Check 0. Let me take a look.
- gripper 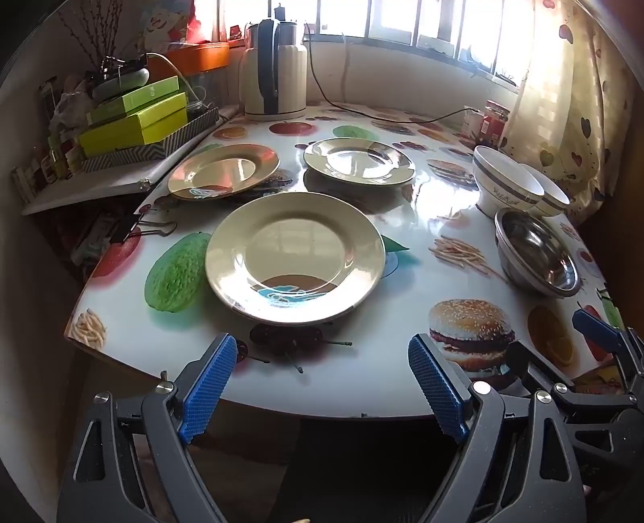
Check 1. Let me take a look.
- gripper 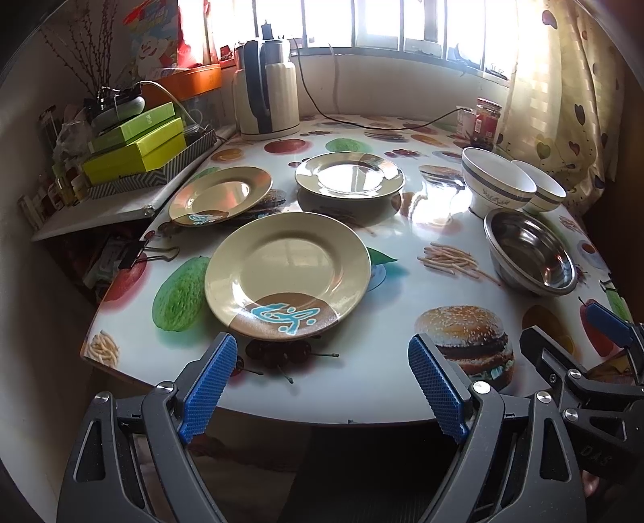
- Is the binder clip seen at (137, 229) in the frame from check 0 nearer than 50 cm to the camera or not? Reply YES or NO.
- YES
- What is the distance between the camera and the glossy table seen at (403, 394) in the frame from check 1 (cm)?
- I'd estimate 14.8 cm.
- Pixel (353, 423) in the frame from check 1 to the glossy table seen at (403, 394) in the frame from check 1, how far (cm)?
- 3.9 cm or so.
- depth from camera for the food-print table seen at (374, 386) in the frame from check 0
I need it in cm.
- Roughly 14.2 cm.
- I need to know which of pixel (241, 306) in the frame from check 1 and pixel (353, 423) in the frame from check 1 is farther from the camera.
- pixel (241, 306) in the frame from check 1
